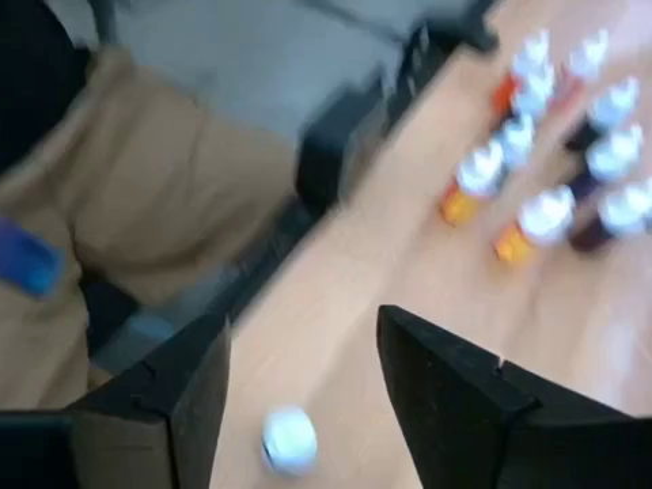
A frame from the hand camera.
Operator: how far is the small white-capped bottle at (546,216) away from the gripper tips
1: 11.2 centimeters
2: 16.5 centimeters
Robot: 2
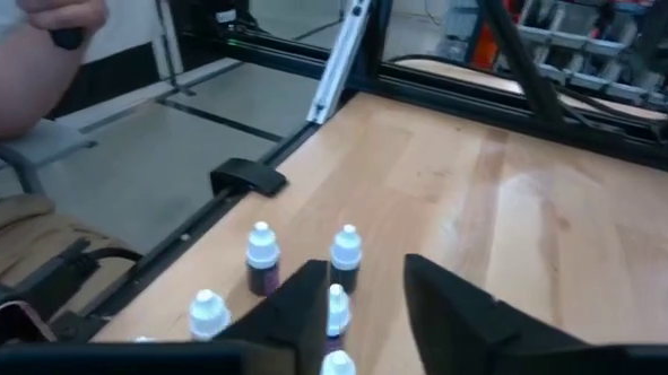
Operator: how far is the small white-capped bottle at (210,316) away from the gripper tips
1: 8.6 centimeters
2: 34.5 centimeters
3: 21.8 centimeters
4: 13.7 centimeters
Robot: 1
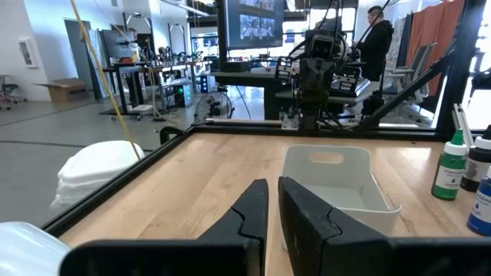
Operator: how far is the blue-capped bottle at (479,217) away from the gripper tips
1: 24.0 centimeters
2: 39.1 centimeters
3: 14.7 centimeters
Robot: 2
